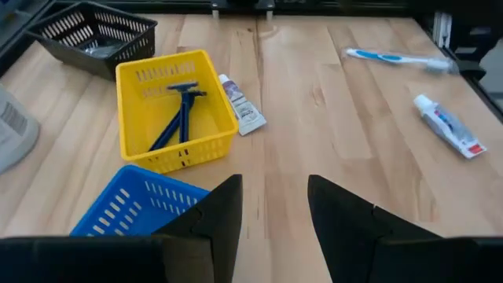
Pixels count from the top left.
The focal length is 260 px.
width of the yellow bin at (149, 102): 11cm
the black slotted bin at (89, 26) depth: 43cm
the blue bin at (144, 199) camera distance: 25cm
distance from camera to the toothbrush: 41cm
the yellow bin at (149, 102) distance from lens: 35cm
